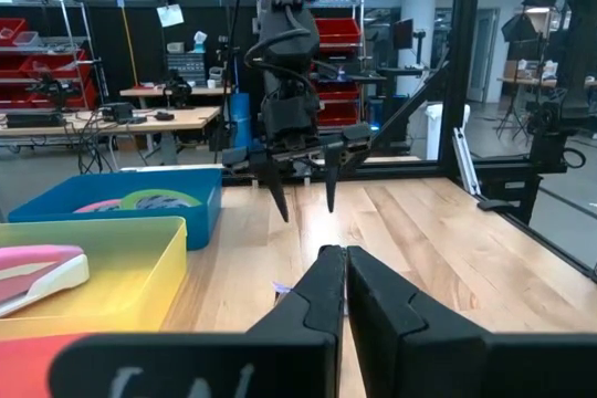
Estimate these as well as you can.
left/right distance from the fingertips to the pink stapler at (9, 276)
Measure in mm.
318 millimeters left
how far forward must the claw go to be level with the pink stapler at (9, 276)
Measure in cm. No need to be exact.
~21 centimeters
